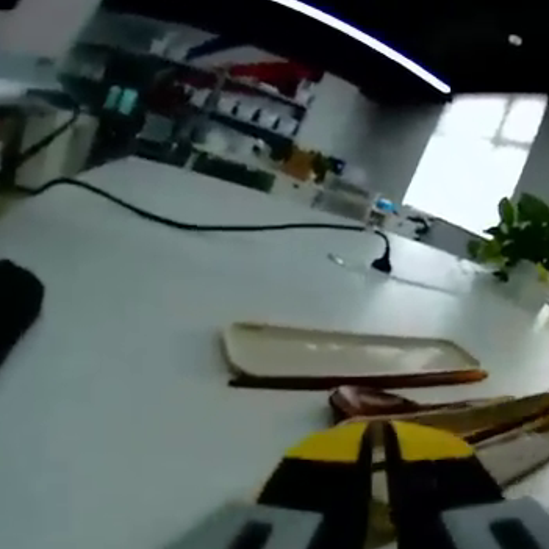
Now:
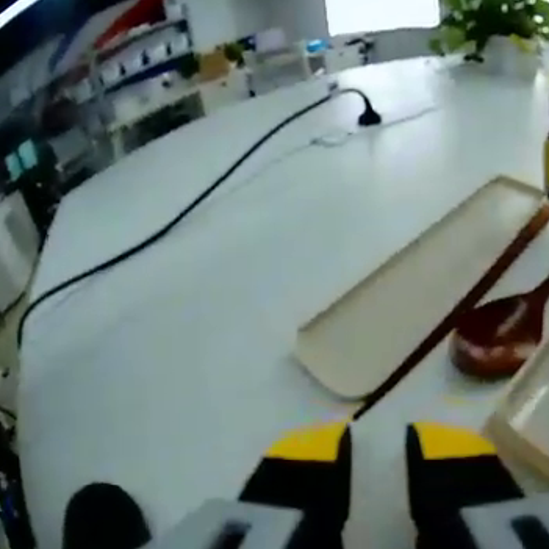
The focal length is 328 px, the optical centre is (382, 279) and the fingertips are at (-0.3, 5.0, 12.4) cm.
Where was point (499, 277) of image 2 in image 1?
[409, 387]
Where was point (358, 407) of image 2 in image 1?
[236, 377]
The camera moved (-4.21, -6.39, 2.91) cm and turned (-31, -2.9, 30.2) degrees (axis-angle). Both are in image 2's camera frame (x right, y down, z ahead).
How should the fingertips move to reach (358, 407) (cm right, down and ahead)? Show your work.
Match in image 1: (236, 377)
Lens distortion: large, but it mostly cancels out here
Without the rotation = (236, 377) rotated by (31, 2.9, -30.2) degrees = (282, 255)
Parallax in y = 255 - 407 = -152 px
Pixels from centre = 255 - 279 = -24 px
Depth = (focal length * move down - pixels from centre * move ahead) / parallax = (328 * (-6.39) - (-24) * 2.91) / (-152) = (-2095.92 - (-69.84)) / (-152) = -2026.08 / (-152) = 13.3 cm
Right of the camera ≈ -1.0 cm
Down from the camera ≈ 5.5 cm
From the fingertips = (right, down, depth) - fingertips = (-1.0, 5.5, 13.3) - (-0.3, 5.0, 12.4) = (-0.7, 0.5, 0.9) cm
Between the fingers? maybe
